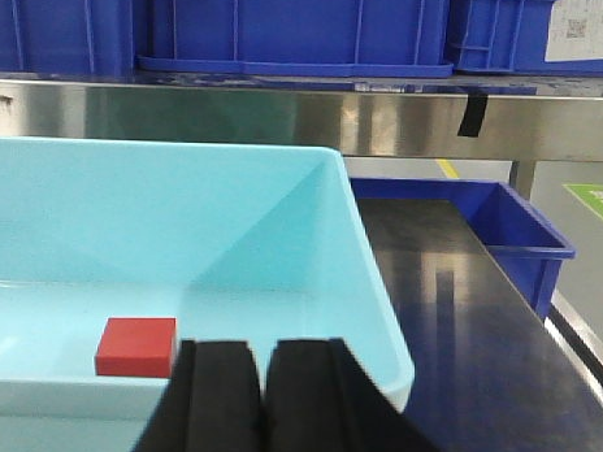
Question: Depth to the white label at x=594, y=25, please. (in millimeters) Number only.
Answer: 692

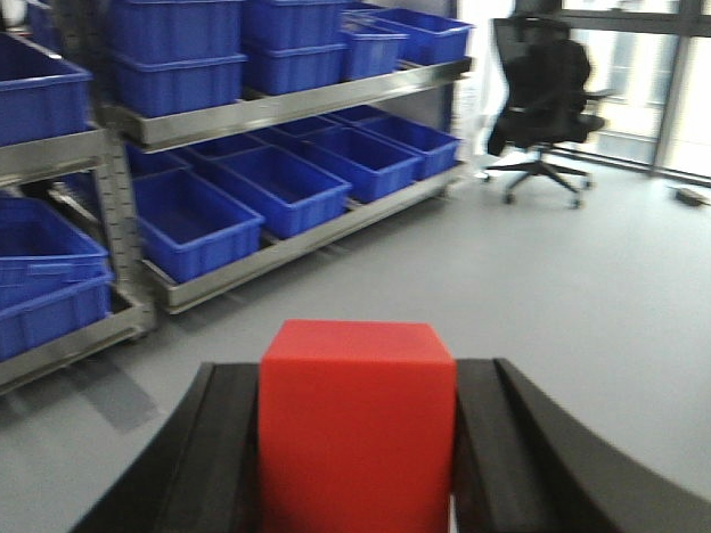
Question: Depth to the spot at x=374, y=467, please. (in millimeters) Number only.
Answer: 96

